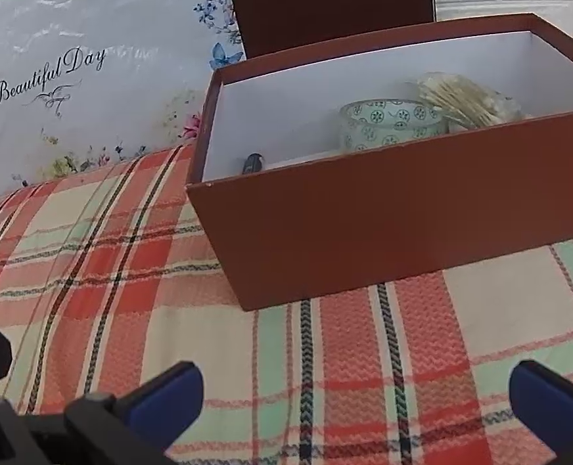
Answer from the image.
the spot at pixel 113,348 range from camera: 31.3cm
distance camera to the spot at pixel 560,252: 28.9cm
camera range to the spot at pixel 423,107: 38.6cm
the spot at pixel 423,107 ↔ the spot at pixel 560,252 distance: 16.7cm
camera depth of the spot at pixel 170,175: 47.8cm
